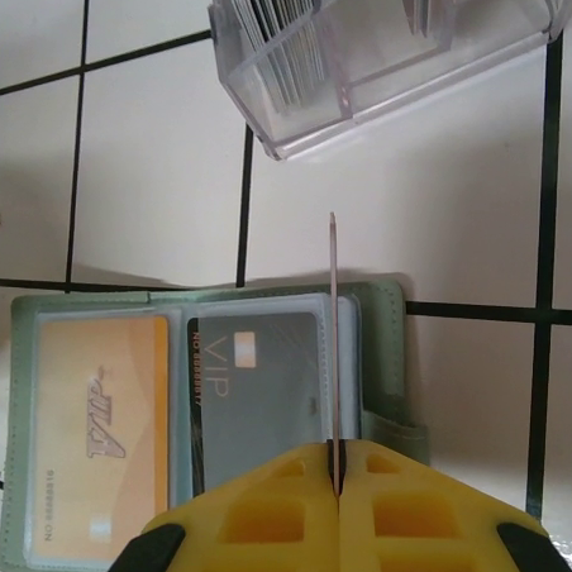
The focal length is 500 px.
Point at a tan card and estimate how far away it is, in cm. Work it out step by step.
Position in the image: (101, 392)
Edges: (99, 318), (99, 561)
Size in pixels = 561 − 318 = 243 px
Actual size ≈ 8.7 cm
Depth = focal length × actual size ÷ size in pixels = 500 × 8.7 ÷ 243 = 17.9 cm
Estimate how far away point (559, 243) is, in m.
0.128
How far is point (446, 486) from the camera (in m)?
0.072
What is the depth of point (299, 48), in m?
0.133
